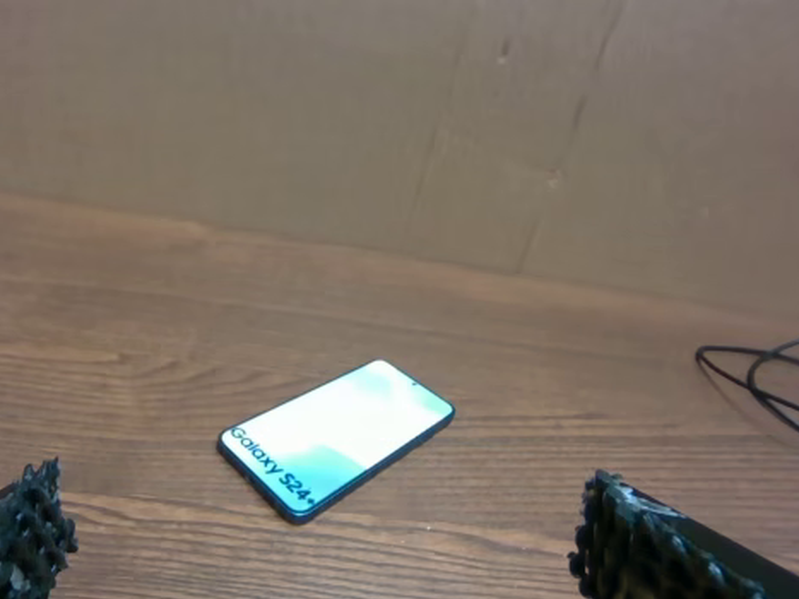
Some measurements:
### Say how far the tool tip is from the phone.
Approximately 24.5 centimetres.

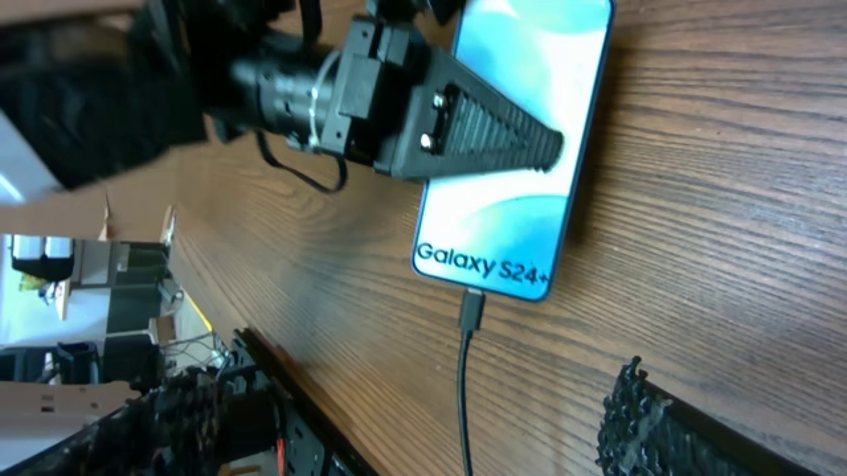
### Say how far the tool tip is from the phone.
Approximately 19.2 centimetres.

